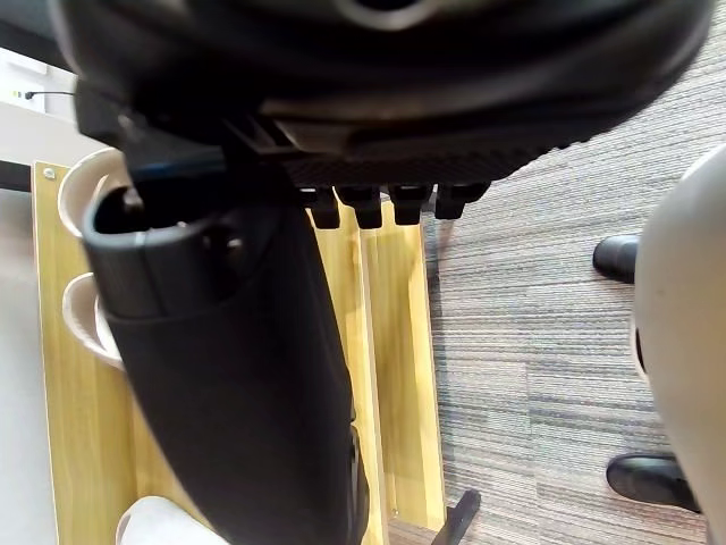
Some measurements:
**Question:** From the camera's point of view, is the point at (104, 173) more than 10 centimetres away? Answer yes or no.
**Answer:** Yes.

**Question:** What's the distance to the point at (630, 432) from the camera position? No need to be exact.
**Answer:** Approximately 50 centimetres.

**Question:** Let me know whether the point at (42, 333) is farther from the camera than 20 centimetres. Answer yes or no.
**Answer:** Yes.

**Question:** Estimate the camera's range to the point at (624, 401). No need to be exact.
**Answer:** Approximately 50 centimetres.

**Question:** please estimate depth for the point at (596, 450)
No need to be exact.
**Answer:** Approximately 52 centimetres.

